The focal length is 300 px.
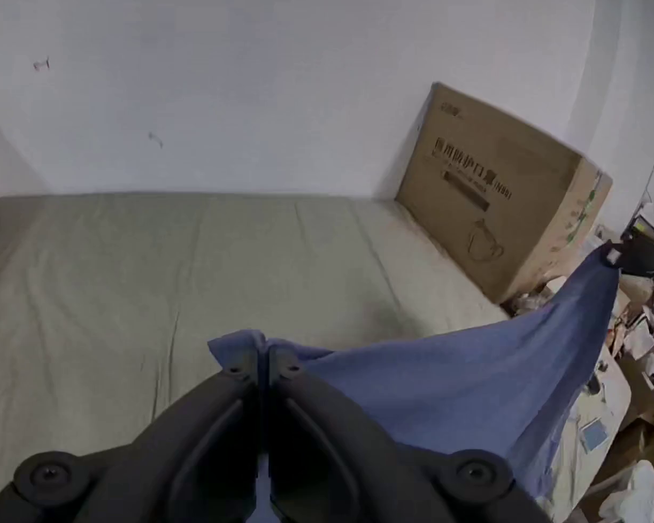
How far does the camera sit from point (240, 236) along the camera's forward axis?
748 millimetres

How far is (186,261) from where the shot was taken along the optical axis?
0.616 m

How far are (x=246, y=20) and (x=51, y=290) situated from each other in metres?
0.796

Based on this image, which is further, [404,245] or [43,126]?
[404,245]

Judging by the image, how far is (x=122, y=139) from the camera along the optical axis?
65.1 cm

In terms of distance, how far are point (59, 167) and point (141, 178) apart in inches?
10.25

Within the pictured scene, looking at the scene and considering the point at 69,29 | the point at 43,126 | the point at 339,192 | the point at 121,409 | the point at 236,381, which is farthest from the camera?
the point at 339,192

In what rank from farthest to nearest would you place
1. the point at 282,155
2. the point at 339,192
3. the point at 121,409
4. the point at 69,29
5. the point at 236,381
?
the point at 339,192 > the point at 282,155 > the point at 69,29 > the point at 121,409 > the point at 236,381

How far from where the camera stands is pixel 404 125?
3.408 feet

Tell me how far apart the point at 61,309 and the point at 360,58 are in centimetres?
101.9

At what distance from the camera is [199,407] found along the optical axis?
7.1cm

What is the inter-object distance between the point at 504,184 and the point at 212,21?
0.924m

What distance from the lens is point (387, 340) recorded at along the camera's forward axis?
2.063 ft

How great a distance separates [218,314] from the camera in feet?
1.782

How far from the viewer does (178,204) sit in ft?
2.537

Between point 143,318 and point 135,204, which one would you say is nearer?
point 143,318

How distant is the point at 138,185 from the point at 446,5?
47.73 inches

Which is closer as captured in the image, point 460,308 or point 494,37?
point 460,308

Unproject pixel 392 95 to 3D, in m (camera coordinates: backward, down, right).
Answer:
(-0.935, -0.553, 0.249)

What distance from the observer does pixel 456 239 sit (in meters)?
0.988

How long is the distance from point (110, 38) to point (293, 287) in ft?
2.513

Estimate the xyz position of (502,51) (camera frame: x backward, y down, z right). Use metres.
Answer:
(-0.987, -0.855, 0.827)

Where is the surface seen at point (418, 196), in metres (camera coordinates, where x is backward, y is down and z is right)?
(-1.133, -0.239, 0.360)
